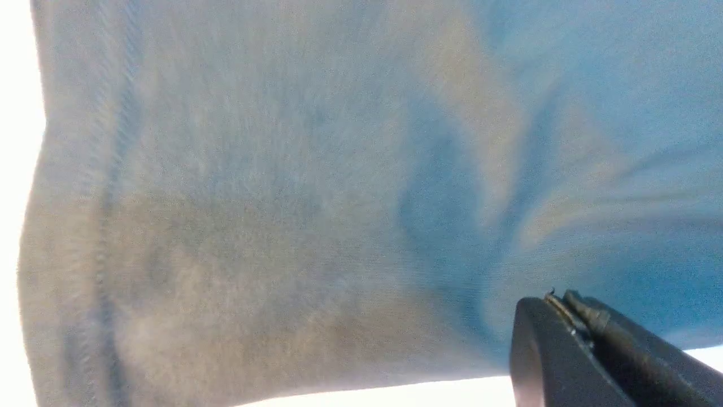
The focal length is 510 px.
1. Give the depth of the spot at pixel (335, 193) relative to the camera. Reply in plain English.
I'd estimate 16.6 cm.
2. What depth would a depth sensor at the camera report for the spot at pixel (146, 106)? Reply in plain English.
15.0 cm from the camera.
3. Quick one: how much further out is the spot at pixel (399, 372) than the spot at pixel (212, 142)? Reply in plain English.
2.7 cm more distance.
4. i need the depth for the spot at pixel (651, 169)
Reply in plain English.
I'd estimate 18.0 cm.
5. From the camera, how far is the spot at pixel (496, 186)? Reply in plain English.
About 17.3 cm from the camera.
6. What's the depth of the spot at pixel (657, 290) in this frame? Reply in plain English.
Somewhere near 17.9 cm.
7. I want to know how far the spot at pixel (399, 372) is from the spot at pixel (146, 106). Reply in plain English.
Best guess: 12.2 cm.
